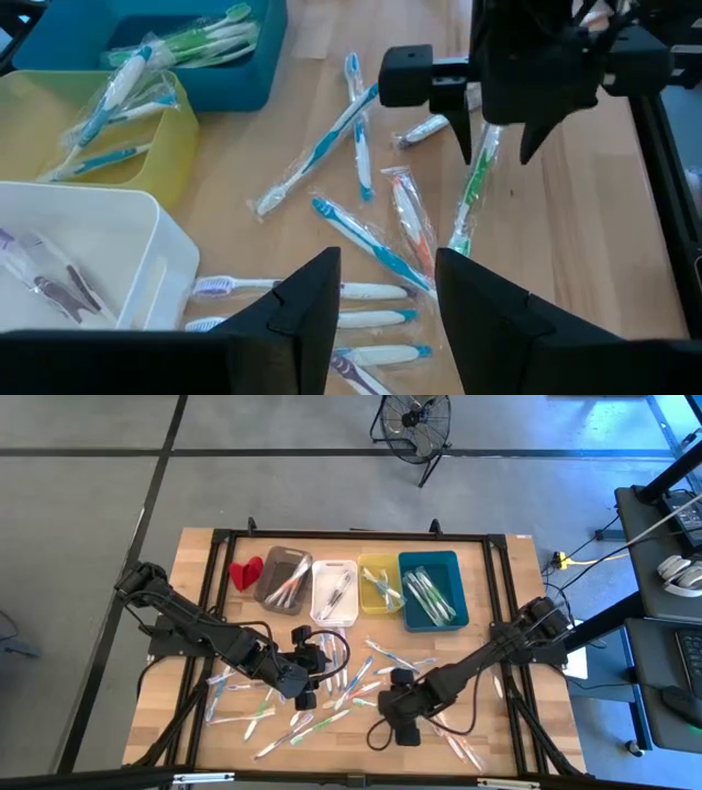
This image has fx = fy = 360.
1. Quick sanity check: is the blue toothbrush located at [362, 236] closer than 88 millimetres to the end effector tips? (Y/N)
N
